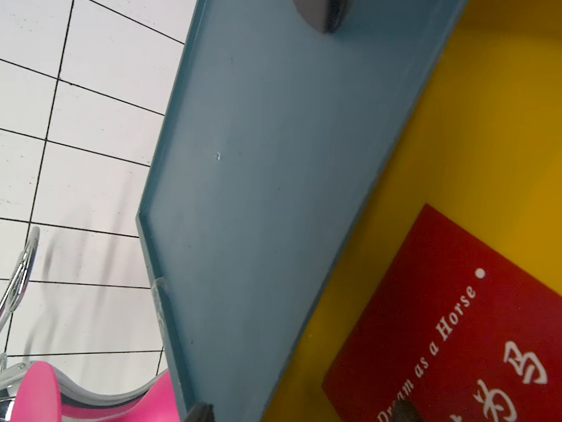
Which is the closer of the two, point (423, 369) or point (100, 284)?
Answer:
Point (423, 369), it seems.
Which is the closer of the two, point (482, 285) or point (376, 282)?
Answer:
Point (482, 285), it seems.
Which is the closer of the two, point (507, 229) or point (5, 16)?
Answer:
Point (507, 229), it seems.
